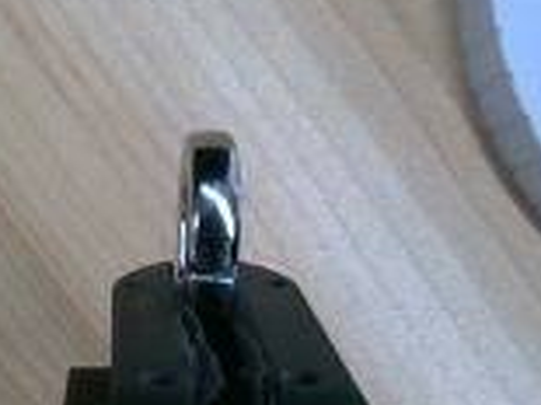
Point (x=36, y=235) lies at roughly 168 millimeters from the camera.
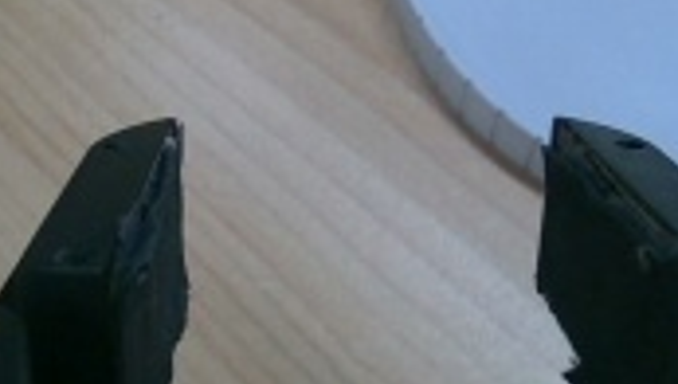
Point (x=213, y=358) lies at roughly 183 millimeters from the camera.
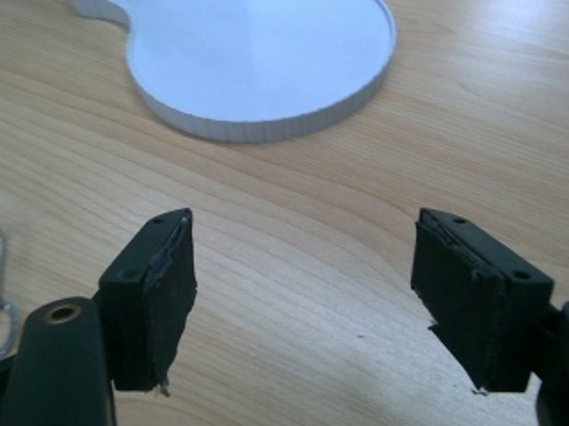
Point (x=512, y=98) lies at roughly 223 millimeters from the camera.
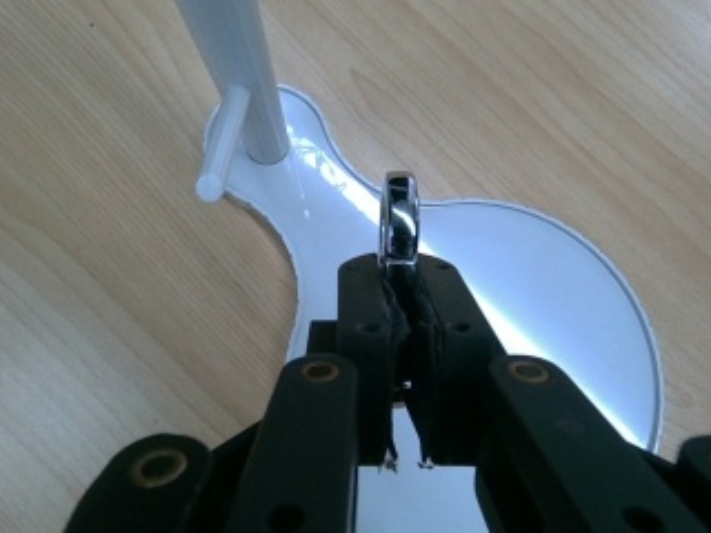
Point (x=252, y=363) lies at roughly 224 millimeters from the camera.
